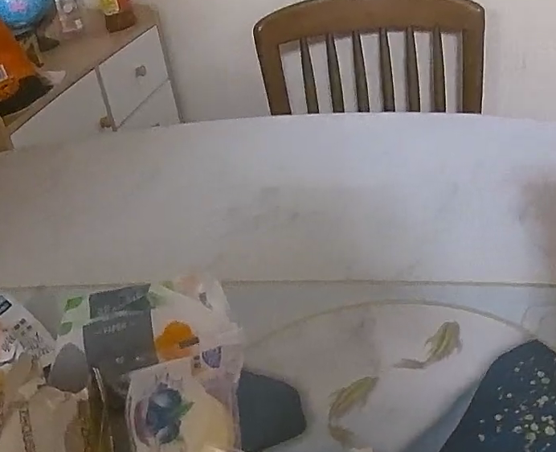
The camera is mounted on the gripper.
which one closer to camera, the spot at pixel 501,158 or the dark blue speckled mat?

Of the dark blue speckled mat and the spot at pixel 501,158, the one nearer the lens is the dark blue speckled mat.

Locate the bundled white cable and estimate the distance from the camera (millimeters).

I can't tell, because I don't see any bundled white cable.

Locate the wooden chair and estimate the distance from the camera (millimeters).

372,14, 1145 mm

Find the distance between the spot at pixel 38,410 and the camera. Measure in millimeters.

The camera is separated from the spot at pixel 38,410 by 297 mm.

